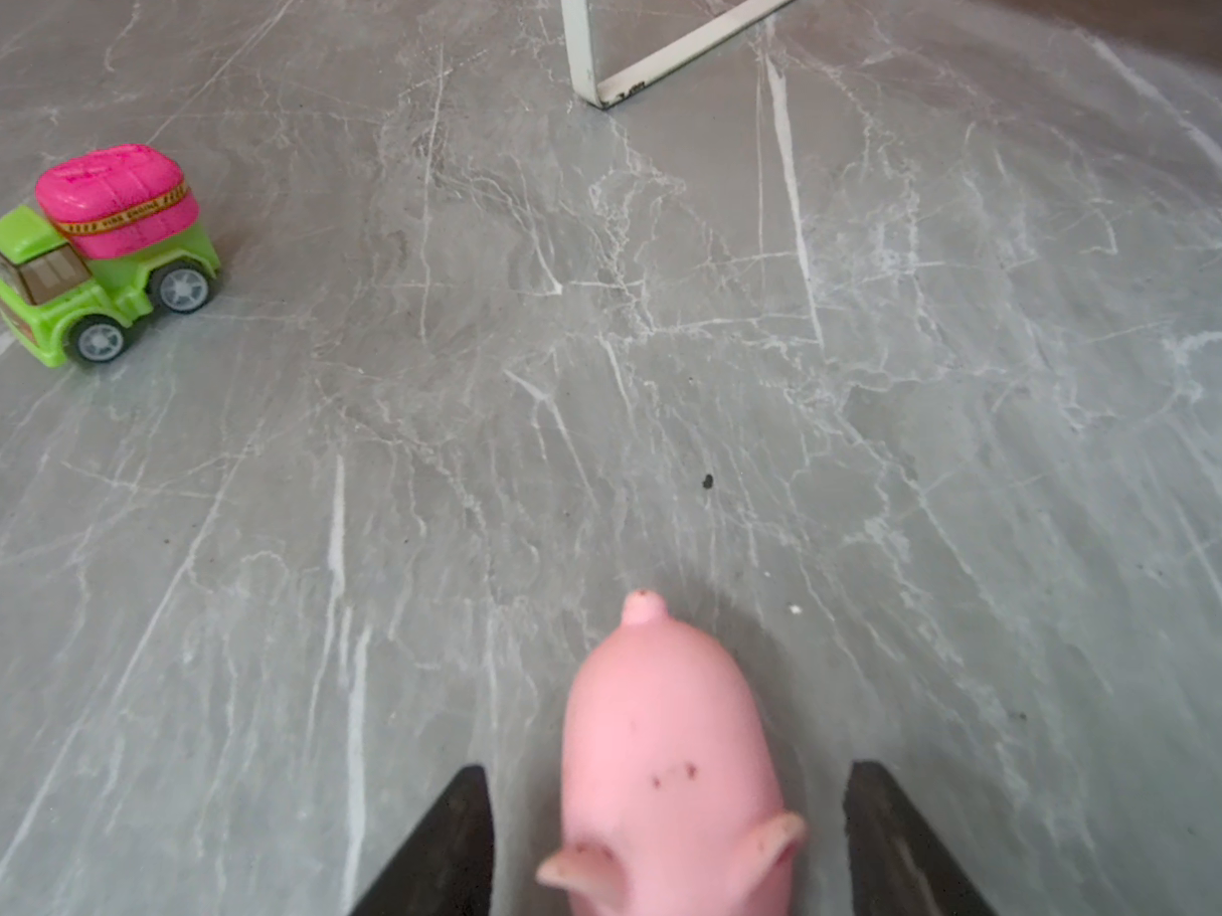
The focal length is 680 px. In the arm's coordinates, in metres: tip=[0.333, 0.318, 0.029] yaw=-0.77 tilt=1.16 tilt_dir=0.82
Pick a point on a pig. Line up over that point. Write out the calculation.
Pig: pixel (668, 867)
Spot straight below the gripper: (660, 794)
Error right in the picture ≈ 0.001 m
Error up in the picture ≈ -0.009 m
Picture right, in the arm's axes = (cos(yaw), sin(yaw)) = (cos(-0.77), sin(-0.77)) = (0.718, -0.696)
Picture up, in the arm's axes = (-sin(yaw), cos(yaw)) = (0.696, 0.718)
Move = error right × picture right + error up × picture up = 0.001 × (0.718, -0.696) + (-0.009) × (0.696, 0.718) = (-0.006, -0.007) m
New position = tip + move = (0.333, 0.318) + (-0.006, -0.007) = (0.327, 0.311) m
Distance to move = √((-0.006)² + (-0.007)²) = 0.009 m
Lined up before moving (within 0.02 m)? 0.009 < 0.02, so yes
